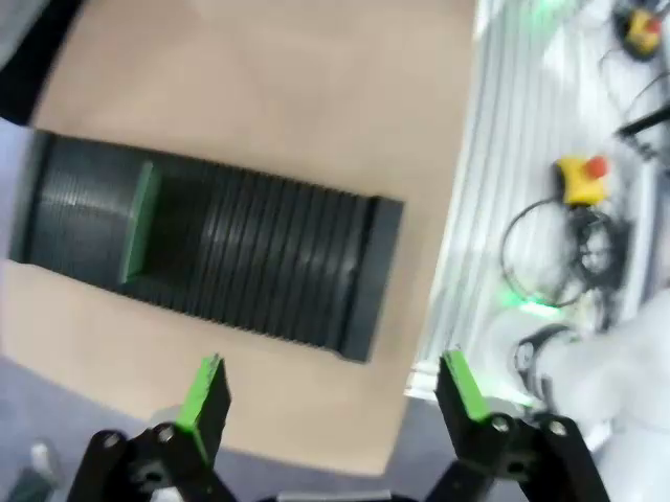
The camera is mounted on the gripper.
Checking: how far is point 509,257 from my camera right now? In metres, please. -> 0.587 metres
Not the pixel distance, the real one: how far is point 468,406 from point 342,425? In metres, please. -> 0.355 metres
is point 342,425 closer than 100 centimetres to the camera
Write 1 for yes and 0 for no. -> 1
